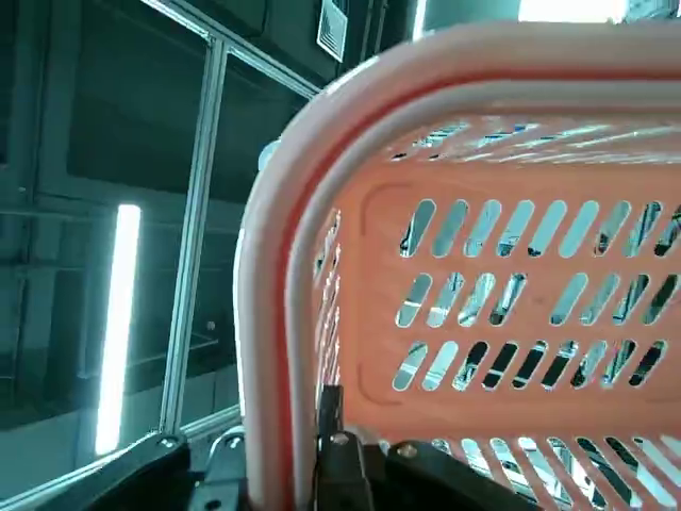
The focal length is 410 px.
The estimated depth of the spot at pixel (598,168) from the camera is twenty-two centimetres.
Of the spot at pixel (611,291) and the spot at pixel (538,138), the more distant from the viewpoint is the spot at pixel (611,291).
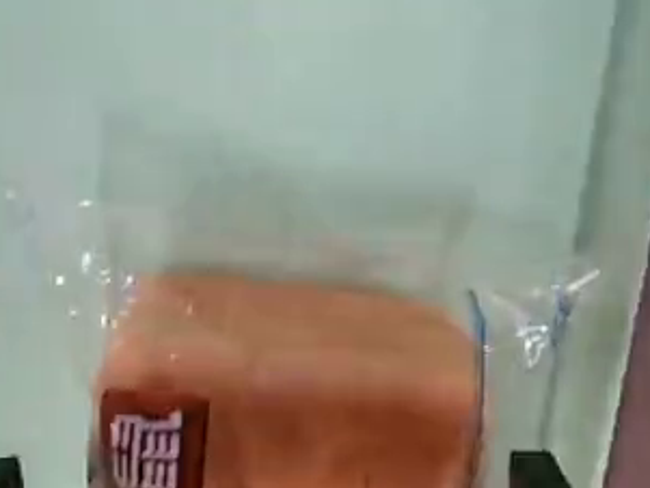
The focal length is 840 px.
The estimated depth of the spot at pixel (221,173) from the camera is nineteen centimetres.
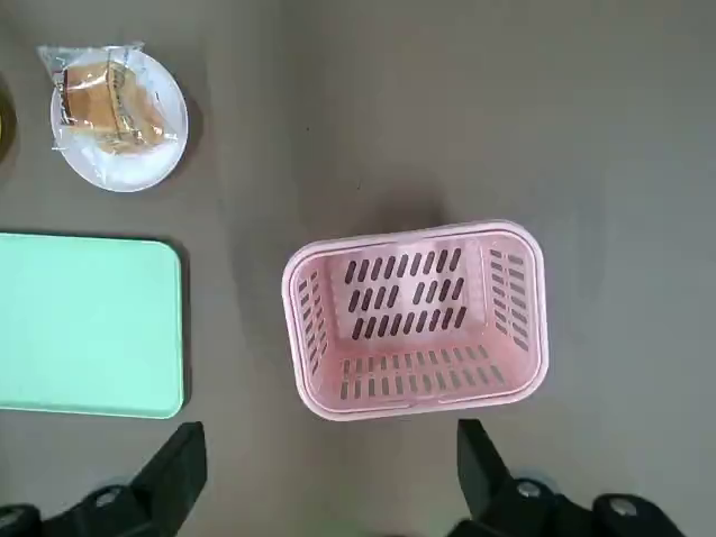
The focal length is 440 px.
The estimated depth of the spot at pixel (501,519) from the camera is nine centimetres.
